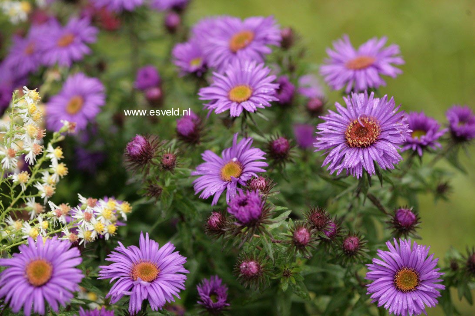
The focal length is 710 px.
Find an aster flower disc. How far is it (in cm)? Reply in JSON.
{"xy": [362, 135], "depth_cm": 29.9}
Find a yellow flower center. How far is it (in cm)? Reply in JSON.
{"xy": [362, 132], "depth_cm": 30.1}
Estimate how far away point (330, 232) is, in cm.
29.5
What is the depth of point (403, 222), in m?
0.31
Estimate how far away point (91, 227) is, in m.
0.29
